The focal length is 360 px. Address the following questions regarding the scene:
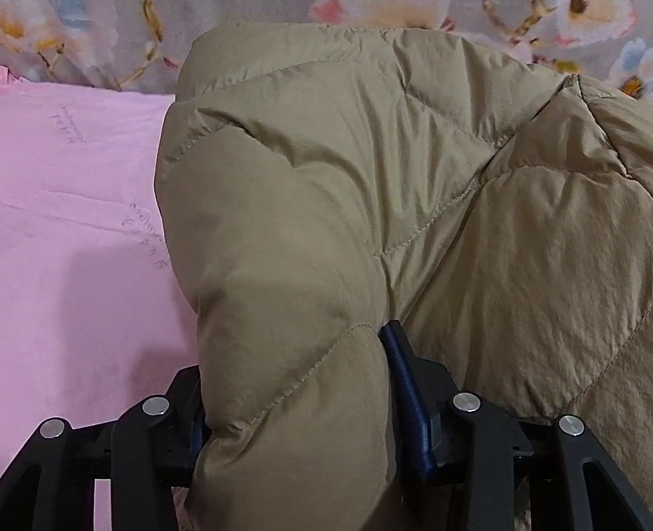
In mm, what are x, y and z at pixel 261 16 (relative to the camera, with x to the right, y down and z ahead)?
(-80, -313, 381)

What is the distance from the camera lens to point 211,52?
13.7 centimetres

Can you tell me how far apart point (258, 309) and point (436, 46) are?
14.3cm

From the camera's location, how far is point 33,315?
26.9 cm

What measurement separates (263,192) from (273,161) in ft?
0.045

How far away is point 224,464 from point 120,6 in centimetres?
52.7

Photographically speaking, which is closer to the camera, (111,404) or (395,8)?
(111,404)

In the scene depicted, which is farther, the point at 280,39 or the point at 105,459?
the point at 280,39

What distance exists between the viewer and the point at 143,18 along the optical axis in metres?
0.358

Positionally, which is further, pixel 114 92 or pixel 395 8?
pixel 114 92

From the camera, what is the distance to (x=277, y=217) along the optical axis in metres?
0.103

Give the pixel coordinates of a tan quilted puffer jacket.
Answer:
(431, 214)

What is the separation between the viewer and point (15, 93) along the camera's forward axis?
1.211ft

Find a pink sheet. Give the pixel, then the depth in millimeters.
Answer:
(6, 231), 294 millimeters

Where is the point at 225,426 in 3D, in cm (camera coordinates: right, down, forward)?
(-2.2, 3.6, 7.4)

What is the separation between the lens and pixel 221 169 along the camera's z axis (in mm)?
113

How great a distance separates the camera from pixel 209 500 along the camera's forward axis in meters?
0.067

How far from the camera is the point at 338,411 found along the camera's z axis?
7.8cm

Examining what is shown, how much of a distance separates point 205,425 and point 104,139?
0.456 metres
